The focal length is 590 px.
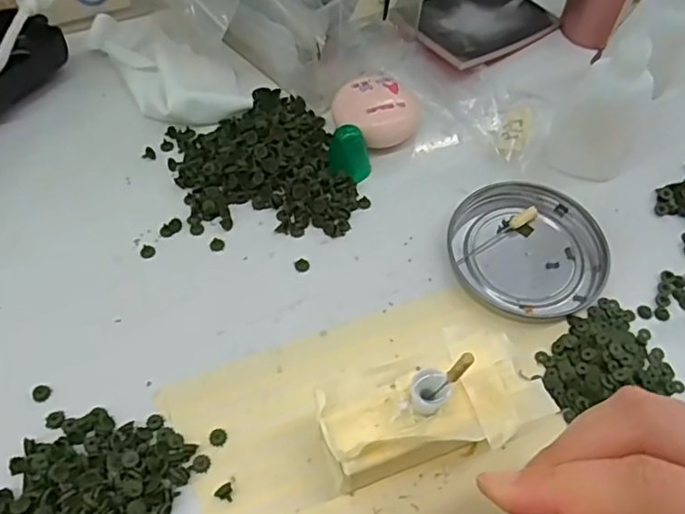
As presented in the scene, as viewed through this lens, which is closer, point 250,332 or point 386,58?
point 250,332

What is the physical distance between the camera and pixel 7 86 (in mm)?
352

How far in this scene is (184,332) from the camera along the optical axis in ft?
0.922

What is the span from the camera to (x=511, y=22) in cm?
38.7

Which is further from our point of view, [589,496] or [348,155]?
[348,155]

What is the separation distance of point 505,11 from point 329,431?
1.021 feet

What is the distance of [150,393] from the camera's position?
26.4 cm

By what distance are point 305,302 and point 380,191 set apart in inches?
3.08

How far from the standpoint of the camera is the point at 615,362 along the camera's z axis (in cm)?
26.4

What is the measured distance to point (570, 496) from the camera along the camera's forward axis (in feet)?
0.506

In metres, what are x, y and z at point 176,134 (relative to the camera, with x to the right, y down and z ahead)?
(-0.094, -0.069, 0.341)

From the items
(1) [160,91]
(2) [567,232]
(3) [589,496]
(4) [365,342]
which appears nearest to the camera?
(3) [589,496]

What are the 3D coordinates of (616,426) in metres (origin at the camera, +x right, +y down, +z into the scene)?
(0.077, 0.048, 0.163)

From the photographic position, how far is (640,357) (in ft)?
0.886

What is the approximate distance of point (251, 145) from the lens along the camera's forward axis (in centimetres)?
32.4

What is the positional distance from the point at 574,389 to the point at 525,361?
0.024 m

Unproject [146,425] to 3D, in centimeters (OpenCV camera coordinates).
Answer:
(-8.2, 7.1, 25.4)

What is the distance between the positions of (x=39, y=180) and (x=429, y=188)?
213mm

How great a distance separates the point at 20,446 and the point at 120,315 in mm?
67

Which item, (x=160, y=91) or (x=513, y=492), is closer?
(x=513, y=492)

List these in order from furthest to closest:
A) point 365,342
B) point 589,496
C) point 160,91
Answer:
1. point 160,91
2. point 365,342
3. point 589,496

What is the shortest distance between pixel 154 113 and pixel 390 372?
8.29 inches

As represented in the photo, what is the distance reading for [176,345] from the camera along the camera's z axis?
277mm
